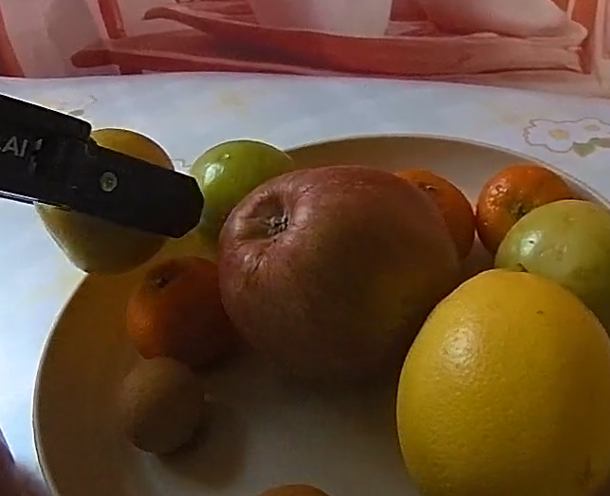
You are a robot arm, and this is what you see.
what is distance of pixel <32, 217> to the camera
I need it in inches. Roughly 13.4 in from the viewpoint.
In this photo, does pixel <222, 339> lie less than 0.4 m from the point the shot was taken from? Yes.
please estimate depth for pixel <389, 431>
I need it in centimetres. Roughly 19.8 cm from the viewpoint.
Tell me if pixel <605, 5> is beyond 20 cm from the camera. Yes.
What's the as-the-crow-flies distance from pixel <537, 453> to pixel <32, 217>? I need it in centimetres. Looks like 28.1 cm.
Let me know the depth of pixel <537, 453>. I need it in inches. It's 5.5 in away.
